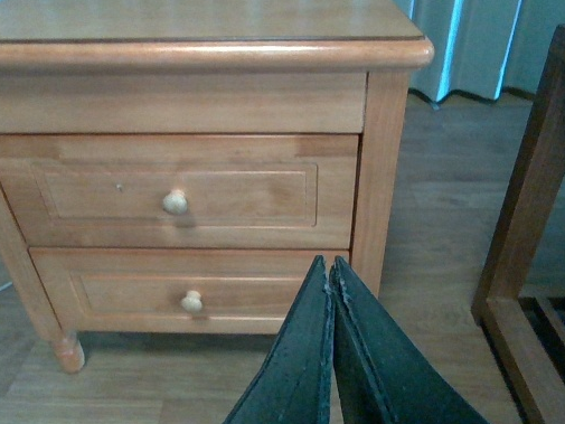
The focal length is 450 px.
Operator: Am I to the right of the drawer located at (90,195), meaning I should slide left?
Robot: yes
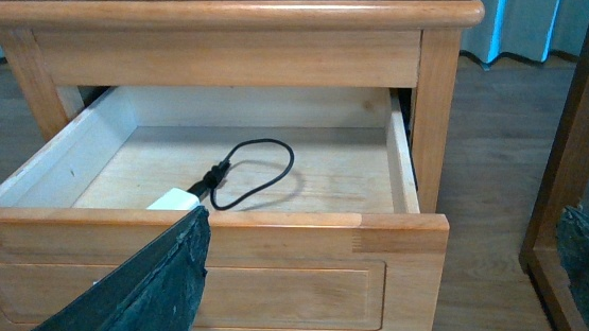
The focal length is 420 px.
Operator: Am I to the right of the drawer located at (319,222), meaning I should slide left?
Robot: yes
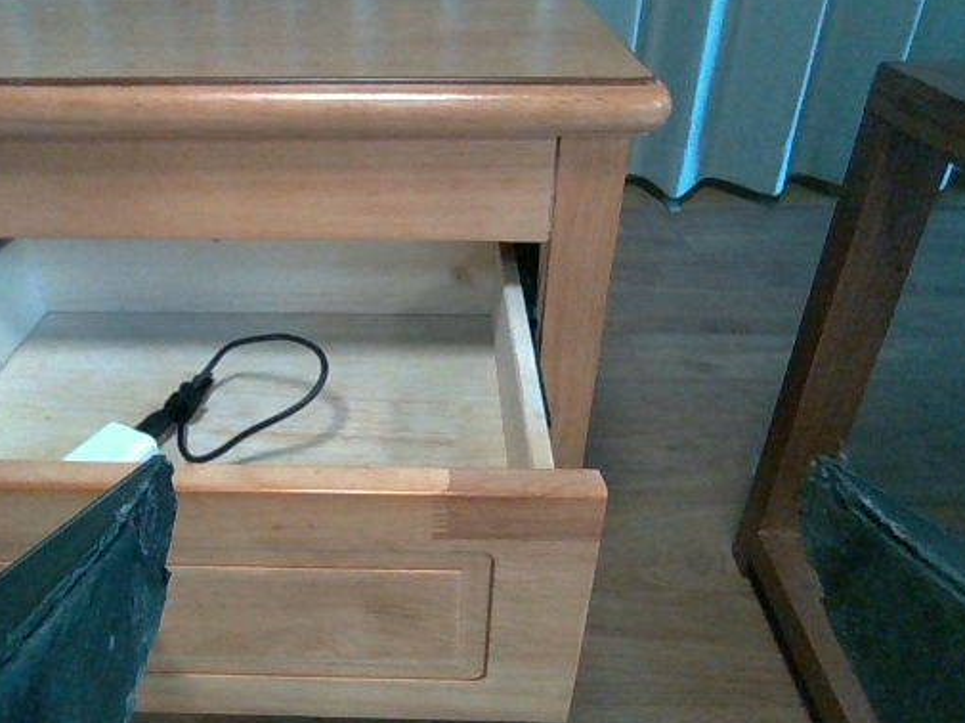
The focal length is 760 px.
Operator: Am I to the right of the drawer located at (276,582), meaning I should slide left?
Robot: yes
